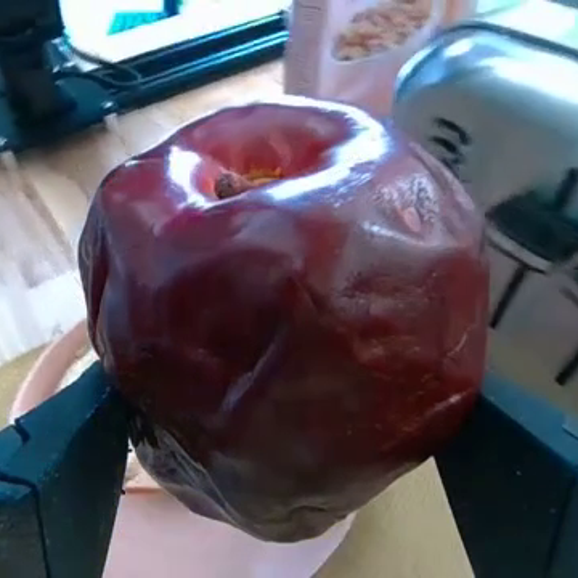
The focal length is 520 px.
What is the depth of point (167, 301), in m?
0.07
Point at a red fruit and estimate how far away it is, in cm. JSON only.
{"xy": [284, 262], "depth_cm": 6.2}
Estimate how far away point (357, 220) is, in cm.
6.5
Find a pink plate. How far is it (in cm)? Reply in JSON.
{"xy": [170, 543], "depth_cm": 25.6}
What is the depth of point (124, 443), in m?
0.10
